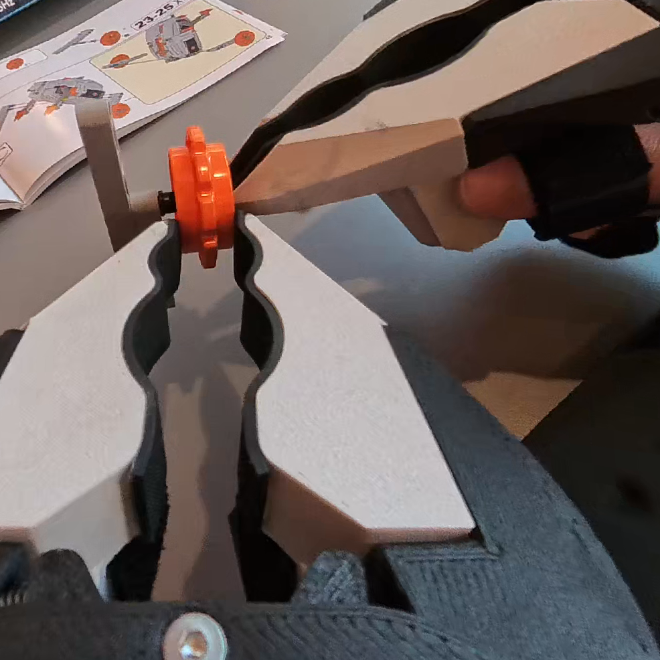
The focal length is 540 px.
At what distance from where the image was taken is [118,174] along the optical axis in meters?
0.128

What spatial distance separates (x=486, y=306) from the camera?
0.221 metres

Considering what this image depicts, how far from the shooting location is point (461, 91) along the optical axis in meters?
0.126

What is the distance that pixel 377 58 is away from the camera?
14.5cm

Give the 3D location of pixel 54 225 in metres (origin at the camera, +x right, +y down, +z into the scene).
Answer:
(-0.135, -0.052, 0.239)

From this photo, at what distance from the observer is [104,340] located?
0.087 metres

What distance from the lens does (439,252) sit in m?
0.233

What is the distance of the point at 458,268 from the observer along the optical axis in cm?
22.9

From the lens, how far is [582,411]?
18.5cm

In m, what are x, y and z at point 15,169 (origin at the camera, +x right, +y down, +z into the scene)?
(-0.164, -0.085, 0.247)

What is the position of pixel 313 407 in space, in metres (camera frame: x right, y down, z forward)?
(-0.003, 0.011, 0.083)

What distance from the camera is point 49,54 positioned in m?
0.299
